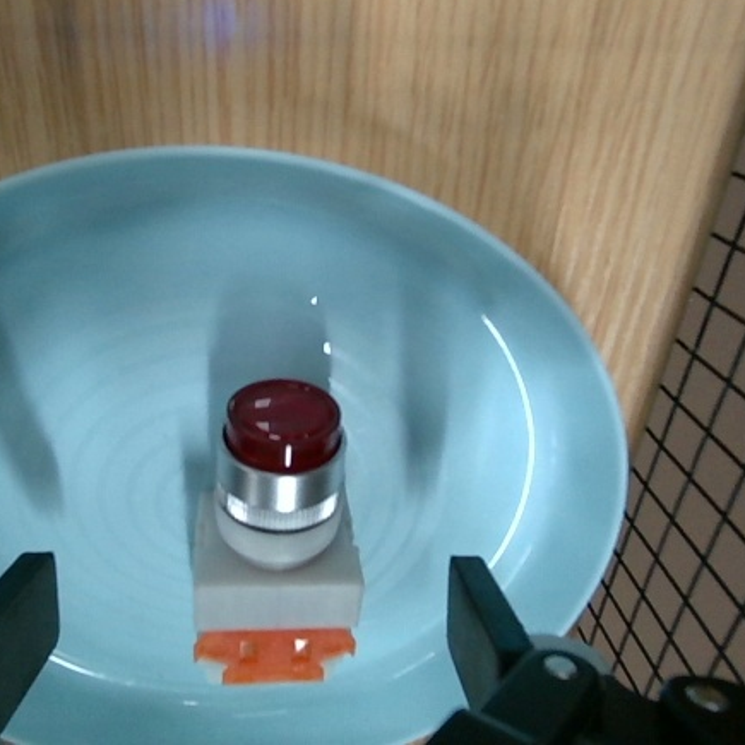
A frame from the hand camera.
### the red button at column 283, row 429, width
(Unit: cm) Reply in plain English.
The red button at column 283, row 429 measures 2.3cm across.

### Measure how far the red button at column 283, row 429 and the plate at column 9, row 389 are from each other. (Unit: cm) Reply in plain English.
The straight-line distance between the red button at column 283, row 429 and the plate at column 9, row 389 is 6.4cm.

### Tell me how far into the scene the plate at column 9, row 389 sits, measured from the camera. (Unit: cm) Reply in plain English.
The plate at column 9, row 389 appears at a camera distance of 14.7cm.

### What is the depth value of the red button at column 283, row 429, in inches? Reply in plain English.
The red button at column 283, row 429 lies at roughly 5.1in from the camera.

